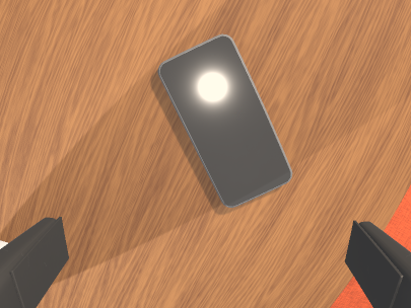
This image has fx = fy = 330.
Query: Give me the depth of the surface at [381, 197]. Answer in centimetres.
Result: 31.5
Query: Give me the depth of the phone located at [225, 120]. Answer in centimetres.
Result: 28.8
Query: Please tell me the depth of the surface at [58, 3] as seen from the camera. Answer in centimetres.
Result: 27.0
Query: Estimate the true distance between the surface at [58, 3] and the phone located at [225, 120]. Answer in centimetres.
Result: 19.6
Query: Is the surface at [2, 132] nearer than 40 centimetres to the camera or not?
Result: Yes.
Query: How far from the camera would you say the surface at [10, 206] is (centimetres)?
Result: 32.1
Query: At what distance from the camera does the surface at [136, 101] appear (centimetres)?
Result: 29.3
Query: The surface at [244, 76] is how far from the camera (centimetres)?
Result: 27.9
